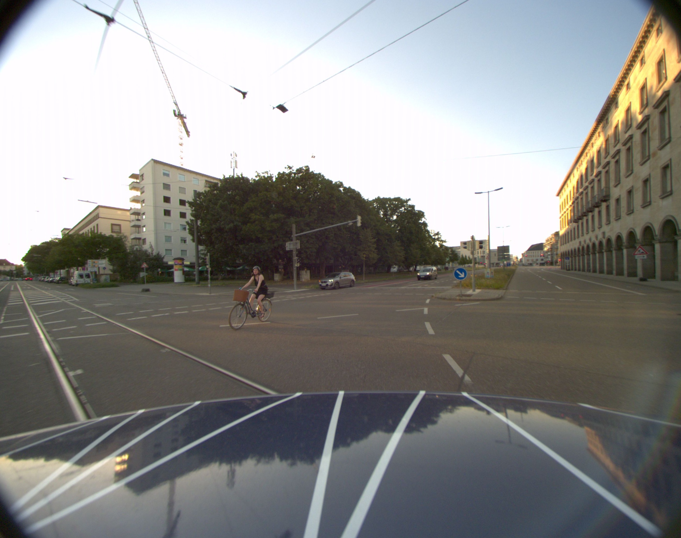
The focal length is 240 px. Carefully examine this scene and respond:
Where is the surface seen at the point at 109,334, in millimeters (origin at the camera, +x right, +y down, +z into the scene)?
(-6719, 1802, 6927)

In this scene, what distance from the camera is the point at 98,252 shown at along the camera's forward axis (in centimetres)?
3915

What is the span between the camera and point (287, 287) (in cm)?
2634

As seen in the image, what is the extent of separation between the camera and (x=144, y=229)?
52181mm

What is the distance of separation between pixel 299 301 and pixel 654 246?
28.7 meters

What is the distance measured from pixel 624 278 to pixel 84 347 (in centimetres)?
3836

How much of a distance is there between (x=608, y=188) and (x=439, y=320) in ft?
127

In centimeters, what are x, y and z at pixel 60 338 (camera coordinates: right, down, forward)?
(-775, 184, 659)

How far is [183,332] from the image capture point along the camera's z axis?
22.5 feet

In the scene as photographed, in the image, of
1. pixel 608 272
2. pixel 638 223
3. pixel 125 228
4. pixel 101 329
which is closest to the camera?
pixel 101 329

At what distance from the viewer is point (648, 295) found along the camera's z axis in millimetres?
13200

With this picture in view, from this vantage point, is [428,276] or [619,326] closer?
[619,326]

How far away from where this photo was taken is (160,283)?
36.5 metres

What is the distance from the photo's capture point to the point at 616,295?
1345 centimetres

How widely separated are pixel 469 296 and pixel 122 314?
649 inches

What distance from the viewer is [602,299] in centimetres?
1206

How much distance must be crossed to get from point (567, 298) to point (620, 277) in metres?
22.0

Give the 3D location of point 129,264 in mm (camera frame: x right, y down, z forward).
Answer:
(-39569, -1294, 44643)

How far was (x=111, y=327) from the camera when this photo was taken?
793cm

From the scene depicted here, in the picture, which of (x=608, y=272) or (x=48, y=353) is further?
(x=608, y=272)

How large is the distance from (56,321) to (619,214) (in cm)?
4677

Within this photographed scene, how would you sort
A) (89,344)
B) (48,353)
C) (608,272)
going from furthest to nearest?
(608,272) > (89,344) > (48,353)
